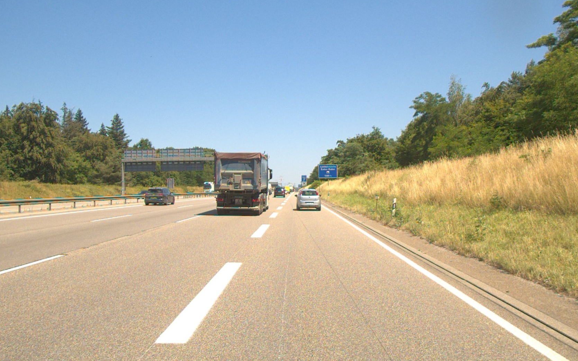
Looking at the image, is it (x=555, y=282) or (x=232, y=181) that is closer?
(x=555, y=282)

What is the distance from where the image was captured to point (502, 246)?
12.0 m

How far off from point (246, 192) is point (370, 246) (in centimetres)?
1656

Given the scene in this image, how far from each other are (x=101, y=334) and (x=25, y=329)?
34.5 inches

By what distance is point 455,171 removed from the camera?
24.7 meters

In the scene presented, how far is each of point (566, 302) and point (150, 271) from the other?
267 inches

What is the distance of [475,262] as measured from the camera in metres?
11.6

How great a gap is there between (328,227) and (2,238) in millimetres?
11345

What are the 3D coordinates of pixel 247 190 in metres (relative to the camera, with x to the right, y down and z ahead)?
(-2.17, 0.51, 29.31)

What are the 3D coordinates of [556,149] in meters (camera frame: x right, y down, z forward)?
(7.74, -0.86, 16.15)

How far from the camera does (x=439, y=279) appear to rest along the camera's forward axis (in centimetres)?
943

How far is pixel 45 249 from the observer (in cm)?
1349

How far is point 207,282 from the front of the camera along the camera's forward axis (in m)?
9.02

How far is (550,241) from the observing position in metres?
11.3

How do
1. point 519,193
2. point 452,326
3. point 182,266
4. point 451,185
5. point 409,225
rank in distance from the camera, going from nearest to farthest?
point 452,326 < point 182,266 < point 519,193 < point 409,225 < point 451,185

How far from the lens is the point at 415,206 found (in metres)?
26.5

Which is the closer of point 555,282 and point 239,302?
point 239,302

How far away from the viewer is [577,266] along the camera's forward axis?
9049 mm

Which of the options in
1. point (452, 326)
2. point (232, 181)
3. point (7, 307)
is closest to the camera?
point (452, 326)

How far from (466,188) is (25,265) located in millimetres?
15096

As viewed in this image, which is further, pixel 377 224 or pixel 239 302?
pixel 377 224

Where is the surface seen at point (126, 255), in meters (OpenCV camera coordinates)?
(-3.64, 1.60, 12.46)

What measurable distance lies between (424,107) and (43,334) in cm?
6883
